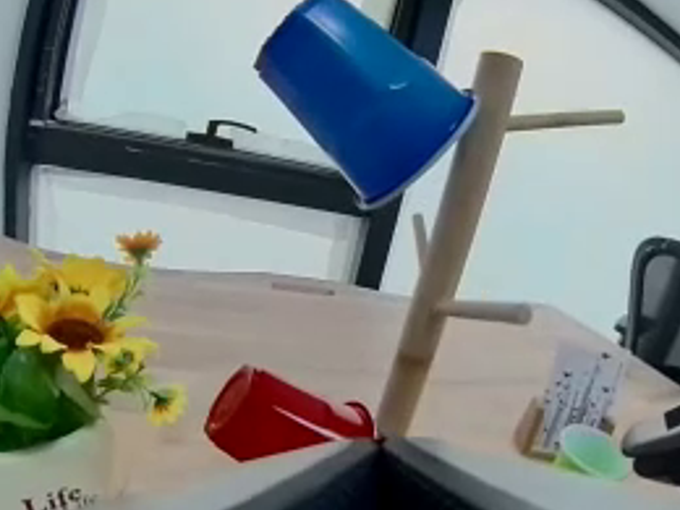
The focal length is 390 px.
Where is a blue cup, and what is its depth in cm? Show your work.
Position in the image: (362, 98)
Opposite edges: (311, 141), (403, 48)
Size in the image = sqrt((403 - 311)**2 + (141 - 48)**2) = 131 px
True size ~ 5.2 cm
Depth = focal length * true size / size in the image = 390 * 5.2 / 131 = 15.5 cm
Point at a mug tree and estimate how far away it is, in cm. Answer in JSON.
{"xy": [456, 213], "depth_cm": 18.5}
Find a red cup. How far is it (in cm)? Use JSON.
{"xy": [275, 414], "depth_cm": 19.0}
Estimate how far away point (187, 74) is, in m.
0.889
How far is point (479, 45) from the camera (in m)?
1.056
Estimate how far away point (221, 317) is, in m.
0.553
